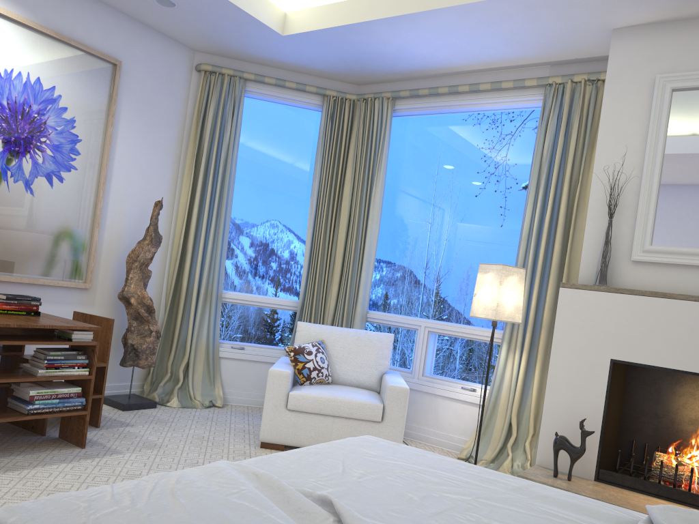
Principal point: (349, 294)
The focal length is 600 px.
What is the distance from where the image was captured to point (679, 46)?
3008mm

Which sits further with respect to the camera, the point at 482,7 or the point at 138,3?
the point at 138,3

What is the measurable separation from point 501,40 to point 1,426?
3.47 meters

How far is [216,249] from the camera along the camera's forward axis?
4.33 meters

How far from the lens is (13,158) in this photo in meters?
3.39

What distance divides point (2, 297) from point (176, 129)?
1.85 meters

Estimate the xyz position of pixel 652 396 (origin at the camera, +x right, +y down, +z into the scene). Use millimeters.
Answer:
(1642, 551, 3278)

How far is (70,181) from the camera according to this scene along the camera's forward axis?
368cm

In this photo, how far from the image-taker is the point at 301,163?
4590 mm

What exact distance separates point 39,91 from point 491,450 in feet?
11.1

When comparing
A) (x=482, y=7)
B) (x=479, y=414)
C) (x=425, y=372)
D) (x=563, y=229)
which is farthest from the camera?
(x=425, y=372)

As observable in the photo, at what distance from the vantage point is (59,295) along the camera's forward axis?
12.2 feet

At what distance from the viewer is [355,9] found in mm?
3543

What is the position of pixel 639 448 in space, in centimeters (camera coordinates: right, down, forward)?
(158, 84, 329)

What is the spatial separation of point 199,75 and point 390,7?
5.29 ft

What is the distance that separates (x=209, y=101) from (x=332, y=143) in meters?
0.93

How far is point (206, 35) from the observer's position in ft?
13.2

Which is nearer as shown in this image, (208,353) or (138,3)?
(138,3)

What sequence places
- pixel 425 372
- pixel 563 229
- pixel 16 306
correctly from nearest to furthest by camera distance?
pixel 16 306
pixel 563 229
pixel 425 372

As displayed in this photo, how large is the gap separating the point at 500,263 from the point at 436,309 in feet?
1.77

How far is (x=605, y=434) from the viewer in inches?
121

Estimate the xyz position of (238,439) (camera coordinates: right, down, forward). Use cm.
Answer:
(-64, 84, 350)
